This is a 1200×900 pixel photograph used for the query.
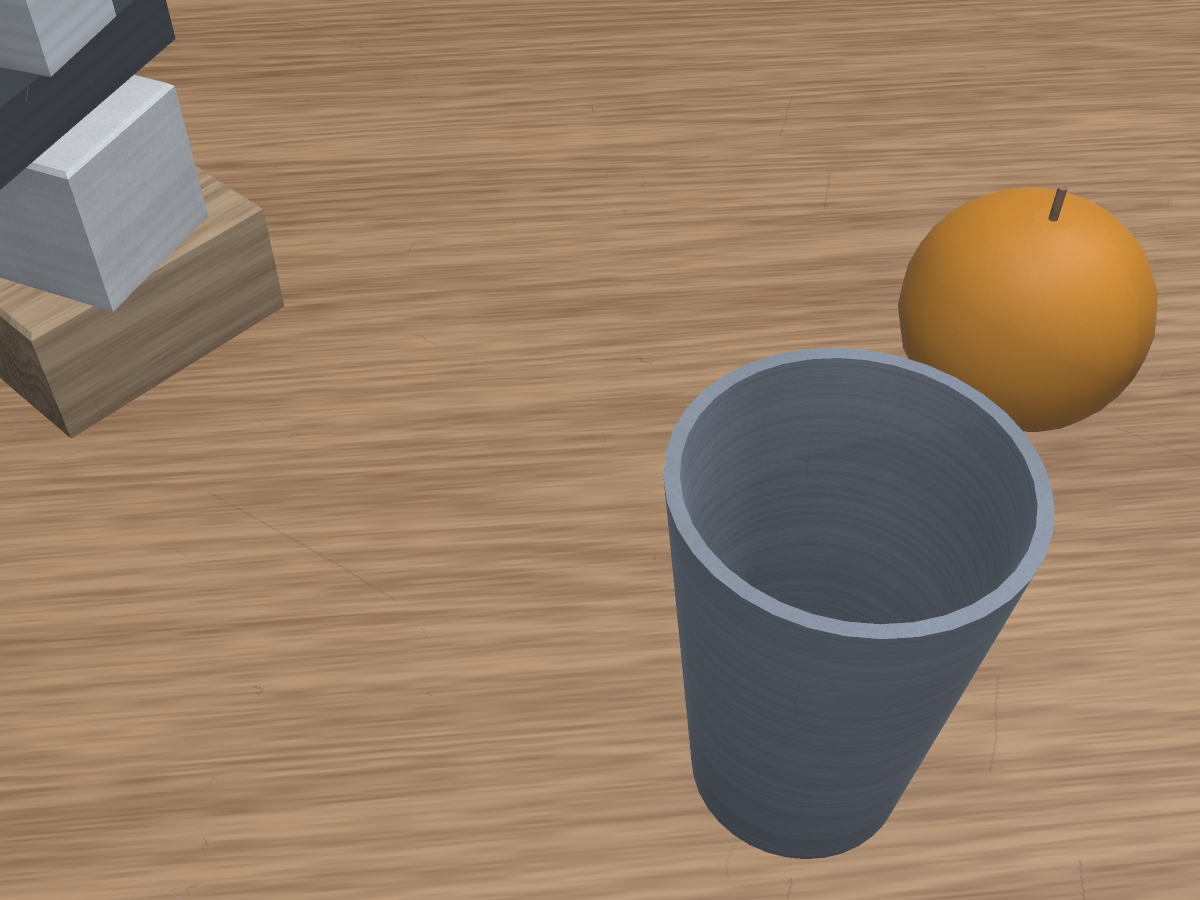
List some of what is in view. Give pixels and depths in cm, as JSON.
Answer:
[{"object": "block", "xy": [104, 200], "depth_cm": 35.0}]

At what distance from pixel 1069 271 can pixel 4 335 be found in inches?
11.41

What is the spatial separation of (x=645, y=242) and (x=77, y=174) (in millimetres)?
188

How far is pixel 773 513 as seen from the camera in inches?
11.65

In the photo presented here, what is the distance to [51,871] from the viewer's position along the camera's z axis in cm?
30.2

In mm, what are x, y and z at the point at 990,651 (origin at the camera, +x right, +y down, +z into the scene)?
(99, 51, 343)

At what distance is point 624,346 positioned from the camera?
1.380 ft

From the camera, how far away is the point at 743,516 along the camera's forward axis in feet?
0.96

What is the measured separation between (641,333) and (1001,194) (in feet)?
0.38

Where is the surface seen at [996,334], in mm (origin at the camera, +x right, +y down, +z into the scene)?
(104, -30, 355)

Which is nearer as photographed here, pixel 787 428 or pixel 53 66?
pixel 787 428

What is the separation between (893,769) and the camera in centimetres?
27.2

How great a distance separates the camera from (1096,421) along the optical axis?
0.40 meters

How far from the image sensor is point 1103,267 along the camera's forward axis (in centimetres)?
35.3

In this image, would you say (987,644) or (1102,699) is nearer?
(987,644)

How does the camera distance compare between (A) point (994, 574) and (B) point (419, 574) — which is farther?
(B) point (419, 574)

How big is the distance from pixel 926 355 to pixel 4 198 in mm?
249

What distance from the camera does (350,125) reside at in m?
0.50
